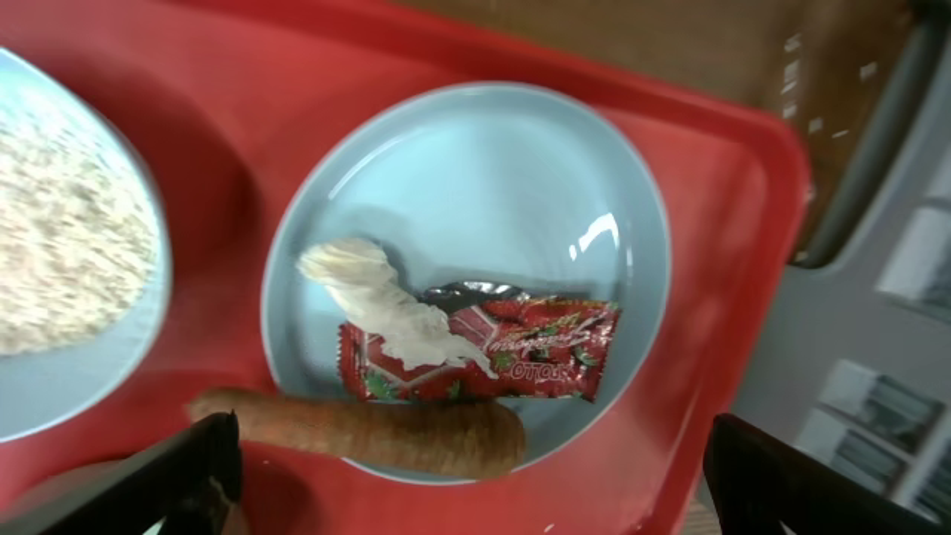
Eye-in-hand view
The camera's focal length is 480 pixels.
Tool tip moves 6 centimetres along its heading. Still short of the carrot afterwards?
Yes.
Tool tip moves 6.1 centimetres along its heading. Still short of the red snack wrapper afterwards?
Yes.
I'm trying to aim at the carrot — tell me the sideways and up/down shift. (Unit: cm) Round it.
Left: 1 centimetre / down: 9 centimetres.
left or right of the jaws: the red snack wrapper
Right.
